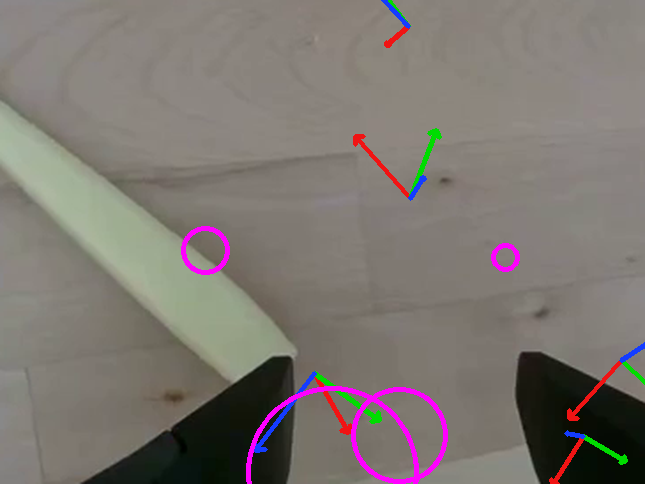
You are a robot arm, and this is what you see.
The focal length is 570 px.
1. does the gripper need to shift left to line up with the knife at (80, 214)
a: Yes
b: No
a
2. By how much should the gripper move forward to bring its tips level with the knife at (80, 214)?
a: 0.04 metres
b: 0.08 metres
a
